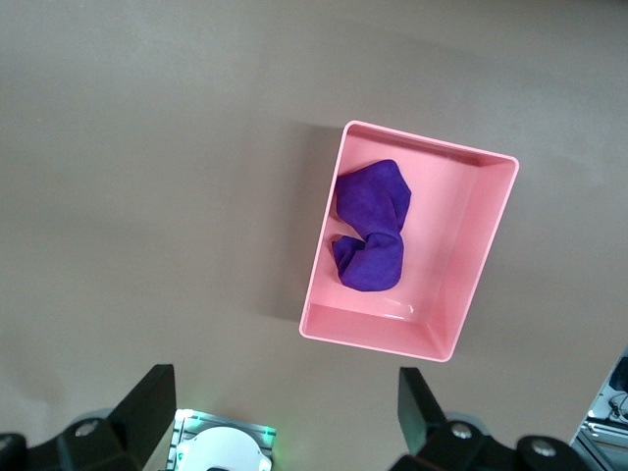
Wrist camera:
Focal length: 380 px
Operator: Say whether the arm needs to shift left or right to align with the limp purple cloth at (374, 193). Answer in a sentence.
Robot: The limp purple cloth at (374, 193) is positioned to the gripper's right.
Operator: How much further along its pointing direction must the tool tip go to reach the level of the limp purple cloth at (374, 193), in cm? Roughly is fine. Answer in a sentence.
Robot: Moving straight along its axis, the tool tip reaches the level of the limp purple cloth at (374, 193) after 41 centimetres.
